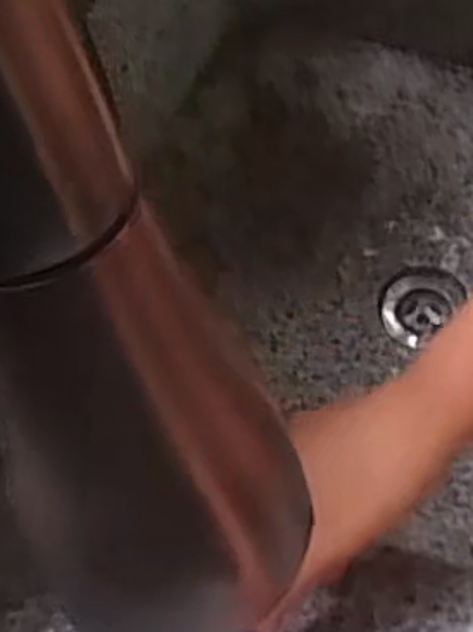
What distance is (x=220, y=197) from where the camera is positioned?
2.284 ft

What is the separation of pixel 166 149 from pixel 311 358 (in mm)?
179

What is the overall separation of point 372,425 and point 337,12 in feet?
1.359

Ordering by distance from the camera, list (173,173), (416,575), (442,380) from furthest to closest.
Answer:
1. (173,173)
2. (416,575)
3. (442,380)

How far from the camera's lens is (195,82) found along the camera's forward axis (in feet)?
2.494

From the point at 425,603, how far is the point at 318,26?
437 millimetres

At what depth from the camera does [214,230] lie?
2.269 feet

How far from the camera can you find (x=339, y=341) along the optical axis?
671mm

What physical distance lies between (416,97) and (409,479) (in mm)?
420

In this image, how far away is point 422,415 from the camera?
1.318 ft

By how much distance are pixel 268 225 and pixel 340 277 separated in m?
0.061

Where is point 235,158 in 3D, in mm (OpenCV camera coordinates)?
(-1, -112, 717)

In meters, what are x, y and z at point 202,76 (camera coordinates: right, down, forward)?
(-0.026, -0.182, 0.759)

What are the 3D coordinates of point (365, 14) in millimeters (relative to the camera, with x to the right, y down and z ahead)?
(95, -223, 728)

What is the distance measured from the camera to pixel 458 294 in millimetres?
695

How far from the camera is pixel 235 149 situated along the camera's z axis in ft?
2.361

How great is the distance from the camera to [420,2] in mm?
704

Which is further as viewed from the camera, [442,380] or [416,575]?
[416,575]

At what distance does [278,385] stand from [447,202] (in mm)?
180

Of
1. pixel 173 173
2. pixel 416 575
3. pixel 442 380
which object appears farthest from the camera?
pixel 173 173

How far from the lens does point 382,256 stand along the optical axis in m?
0.703

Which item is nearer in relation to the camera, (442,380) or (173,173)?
(442,380)
